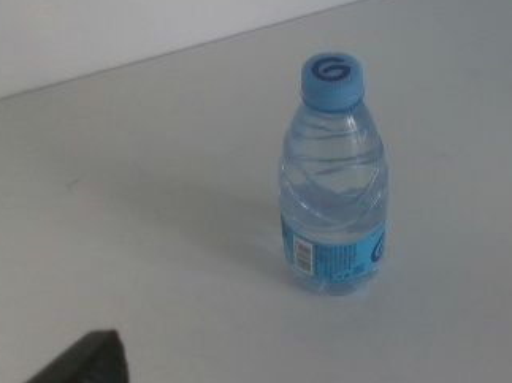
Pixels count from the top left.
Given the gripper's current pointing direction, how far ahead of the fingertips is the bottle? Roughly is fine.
Approximately 26 centimeters.
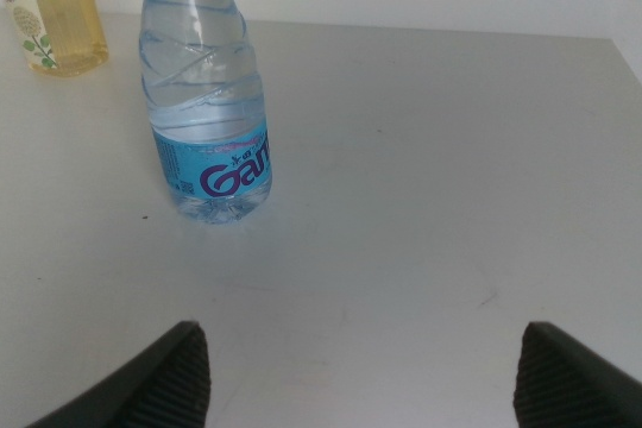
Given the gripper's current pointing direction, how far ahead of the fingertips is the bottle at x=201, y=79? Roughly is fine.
Approximately 18 centimeters.
